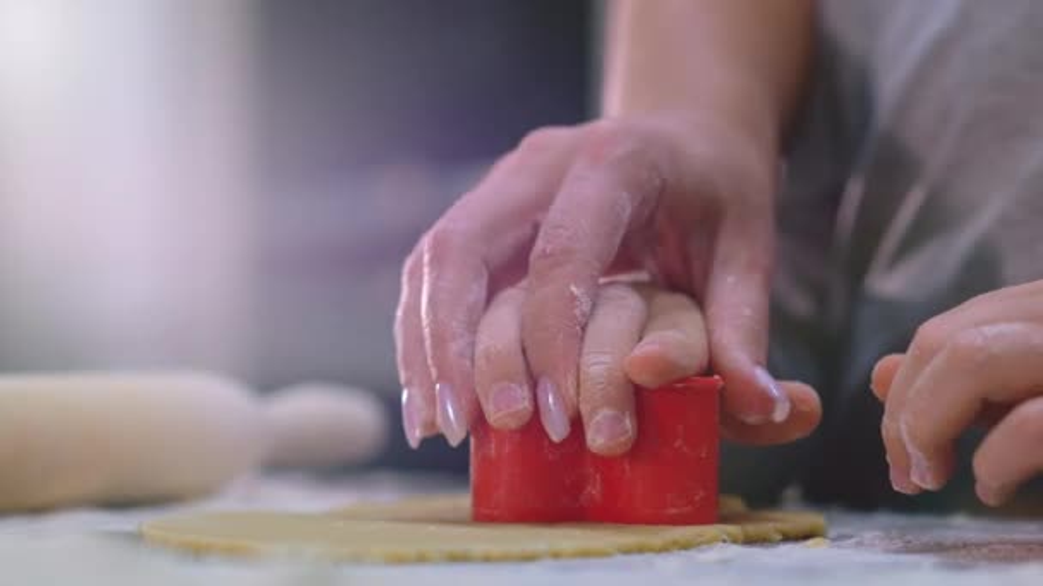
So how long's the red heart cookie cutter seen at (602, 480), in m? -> Around 0.072 metres, longest side.
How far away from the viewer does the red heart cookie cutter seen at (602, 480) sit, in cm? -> Maybe 56.5 centimetres.
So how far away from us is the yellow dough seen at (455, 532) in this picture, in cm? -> The depth is 53.8 centimetres.
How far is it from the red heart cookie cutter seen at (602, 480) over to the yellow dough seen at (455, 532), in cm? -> They're about 5.1 centimetres apart.
